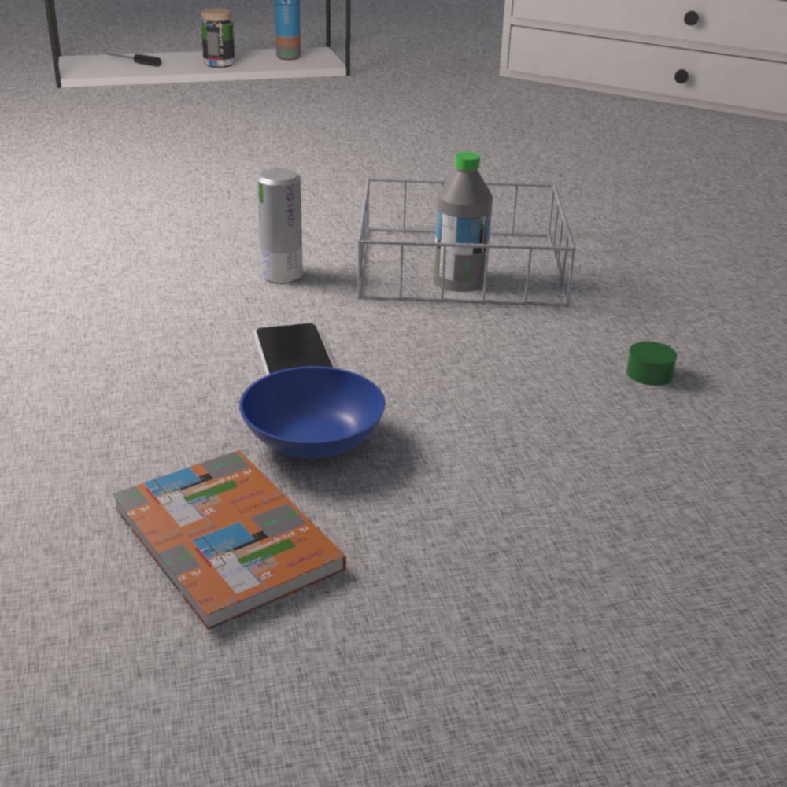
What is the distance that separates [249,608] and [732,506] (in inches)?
17.11

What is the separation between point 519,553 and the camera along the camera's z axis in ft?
2.791

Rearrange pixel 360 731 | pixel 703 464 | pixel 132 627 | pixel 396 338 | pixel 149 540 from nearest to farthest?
pixel 360 731, pixel 132 627, pixel 149 540, pixel 703 464, pixel 396 338

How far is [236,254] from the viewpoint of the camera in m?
1.361

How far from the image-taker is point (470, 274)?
126.8cm

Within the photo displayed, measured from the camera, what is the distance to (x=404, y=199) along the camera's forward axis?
4.644ft

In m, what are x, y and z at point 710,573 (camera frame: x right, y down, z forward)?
(0.257, 0.146, 0.835)

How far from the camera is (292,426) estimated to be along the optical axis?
999 mm

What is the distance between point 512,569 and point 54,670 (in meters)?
0.356

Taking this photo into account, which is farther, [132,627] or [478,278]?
[478,278]

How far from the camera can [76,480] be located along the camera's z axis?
3.026ft

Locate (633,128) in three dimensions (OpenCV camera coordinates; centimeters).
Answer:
(44.3, -48.9, 190.2)

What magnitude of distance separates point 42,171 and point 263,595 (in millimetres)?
1072

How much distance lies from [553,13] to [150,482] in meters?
1.556

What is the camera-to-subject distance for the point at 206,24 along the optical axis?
6.898 ft

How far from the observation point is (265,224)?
1.247 m

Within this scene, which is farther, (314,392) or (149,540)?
(314,392)

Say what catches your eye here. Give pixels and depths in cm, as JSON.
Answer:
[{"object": "bottle", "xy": [463, 226], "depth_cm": 123.4}, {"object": "bowl", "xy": [312, 410], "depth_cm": 102.0}]
